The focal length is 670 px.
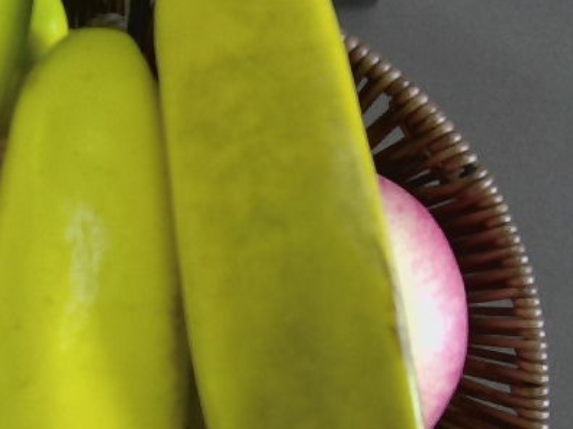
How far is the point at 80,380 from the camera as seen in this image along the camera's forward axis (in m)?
0.12

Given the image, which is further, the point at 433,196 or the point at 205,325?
the point at 433,196

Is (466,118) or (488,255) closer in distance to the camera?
(488,255)

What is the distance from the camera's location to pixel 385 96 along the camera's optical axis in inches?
7.31

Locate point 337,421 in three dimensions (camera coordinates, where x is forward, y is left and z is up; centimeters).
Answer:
(9.6, -0.7, -3.0)

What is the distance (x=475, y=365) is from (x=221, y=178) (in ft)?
0.38

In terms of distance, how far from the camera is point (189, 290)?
113mm

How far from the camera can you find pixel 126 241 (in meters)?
0.12

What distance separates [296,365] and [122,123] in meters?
0.06

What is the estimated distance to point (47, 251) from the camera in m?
0.12

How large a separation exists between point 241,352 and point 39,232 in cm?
4.6

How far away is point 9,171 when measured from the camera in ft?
0.43

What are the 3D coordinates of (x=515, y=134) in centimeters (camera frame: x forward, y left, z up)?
(22.2, -7.6, 2.7)

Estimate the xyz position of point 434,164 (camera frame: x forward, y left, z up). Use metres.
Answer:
(0.182, -0.040, 0.014)

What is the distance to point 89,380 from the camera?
0.12m

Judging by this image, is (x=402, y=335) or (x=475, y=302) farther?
(x=475, y=302)

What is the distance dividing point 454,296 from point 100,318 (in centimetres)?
7.9

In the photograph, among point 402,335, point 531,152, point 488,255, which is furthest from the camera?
point 531,152

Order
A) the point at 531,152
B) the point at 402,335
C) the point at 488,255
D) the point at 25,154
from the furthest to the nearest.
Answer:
the point at 531,152 > the point at 488,255 > the point at 25,154 > the point at 402,335

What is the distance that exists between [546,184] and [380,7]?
0.08 meters

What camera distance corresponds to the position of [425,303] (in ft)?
0.47

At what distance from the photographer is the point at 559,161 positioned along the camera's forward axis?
0.22 metres
